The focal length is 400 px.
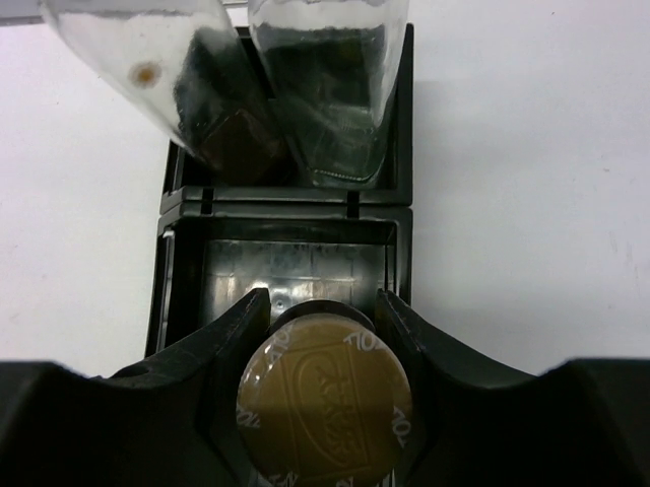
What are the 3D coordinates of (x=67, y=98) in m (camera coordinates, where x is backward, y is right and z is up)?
(-0.355, -0.228, 0.128)

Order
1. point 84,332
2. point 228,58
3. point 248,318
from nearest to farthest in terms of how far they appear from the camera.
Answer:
point 248,318 → point 228,58 → point 84,332

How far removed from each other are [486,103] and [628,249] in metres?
0.15

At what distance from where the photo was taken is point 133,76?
152 mm

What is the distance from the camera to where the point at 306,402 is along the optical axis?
83mm

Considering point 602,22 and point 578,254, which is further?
point 602,22

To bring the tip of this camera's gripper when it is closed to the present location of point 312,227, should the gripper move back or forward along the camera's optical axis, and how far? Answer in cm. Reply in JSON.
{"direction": "forward", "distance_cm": 11.0}

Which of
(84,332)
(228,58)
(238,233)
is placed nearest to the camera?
(228,58)

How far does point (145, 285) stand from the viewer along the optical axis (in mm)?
320

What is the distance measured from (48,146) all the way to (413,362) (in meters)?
0.39

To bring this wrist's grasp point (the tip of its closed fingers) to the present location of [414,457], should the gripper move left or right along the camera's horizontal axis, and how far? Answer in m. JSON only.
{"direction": "right", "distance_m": 0.020}

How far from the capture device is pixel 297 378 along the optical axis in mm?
85

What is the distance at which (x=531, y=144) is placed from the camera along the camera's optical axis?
31.0 centimetres

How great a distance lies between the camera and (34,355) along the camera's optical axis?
31.8 cm

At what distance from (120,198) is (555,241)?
1.140ft

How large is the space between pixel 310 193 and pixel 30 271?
259 millimetres

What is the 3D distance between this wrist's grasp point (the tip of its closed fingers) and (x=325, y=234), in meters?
0.13

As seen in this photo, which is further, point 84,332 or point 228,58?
point 84,332

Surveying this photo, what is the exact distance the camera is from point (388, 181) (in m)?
0.25

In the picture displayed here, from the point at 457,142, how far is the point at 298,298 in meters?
0.17

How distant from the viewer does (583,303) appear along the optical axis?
0.944ft

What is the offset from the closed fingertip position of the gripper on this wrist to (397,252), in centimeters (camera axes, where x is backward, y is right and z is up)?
(-8.0, 4.3, 1.5)

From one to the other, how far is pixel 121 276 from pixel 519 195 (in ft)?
1.05

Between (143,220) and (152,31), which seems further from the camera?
(143,220)

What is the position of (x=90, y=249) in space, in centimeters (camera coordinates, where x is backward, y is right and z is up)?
(-32.9, -19.1, -0.6)

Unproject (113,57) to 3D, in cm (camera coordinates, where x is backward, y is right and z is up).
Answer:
(-14.4, -7.6, 6.7)

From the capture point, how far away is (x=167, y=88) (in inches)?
6.32
